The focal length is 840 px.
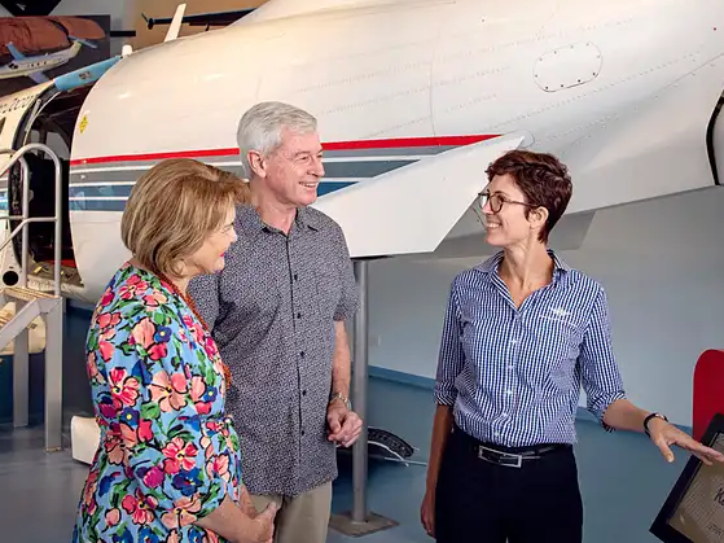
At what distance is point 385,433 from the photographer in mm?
5304

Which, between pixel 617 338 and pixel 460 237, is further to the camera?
pixel 617 338

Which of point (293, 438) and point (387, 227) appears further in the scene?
point (387, 227)

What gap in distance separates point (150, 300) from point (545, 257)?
3.16ft

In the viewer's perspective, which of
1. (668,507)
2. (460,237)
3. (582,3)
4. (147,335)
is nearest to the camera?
(147,335)

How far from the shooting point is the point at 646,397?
5697 millimetres

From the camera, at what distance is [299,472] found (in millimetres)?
2103

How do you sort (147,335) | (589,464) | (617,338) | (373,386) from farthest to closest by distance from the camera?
(373,386), (617,338), (589,464), (147,335)

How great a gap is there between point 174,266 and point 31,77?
12.6 m

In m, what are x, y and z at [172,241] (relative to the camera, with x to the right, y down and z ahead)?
(-0.35, -0.06, 1.57)

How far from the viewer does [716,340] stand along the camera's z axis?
5252mm

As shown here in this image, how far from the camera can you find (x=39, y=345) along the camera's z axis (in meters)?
6.25

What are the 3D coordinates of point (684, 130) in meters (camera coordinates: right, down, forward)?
(1.20, -0.53, 3.10)

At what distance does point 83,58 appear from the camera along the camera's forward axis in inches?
492

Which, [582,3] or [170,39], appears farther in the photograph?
[170,39]

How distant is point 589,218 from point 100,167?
304 cm

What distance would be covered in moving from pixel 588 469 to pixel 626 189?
2.09 meters

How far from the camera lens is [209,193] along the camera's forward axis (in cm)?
162

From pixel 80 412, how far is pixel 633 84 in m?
5.10

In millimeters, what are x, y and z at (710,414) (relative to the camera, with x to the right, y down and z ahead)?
(824, 335, 2003)

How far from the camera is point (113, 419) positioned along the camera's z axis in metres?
1.49

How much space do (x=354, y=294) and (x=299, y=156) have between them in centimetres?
48

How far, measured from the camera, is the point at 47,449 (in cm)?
544
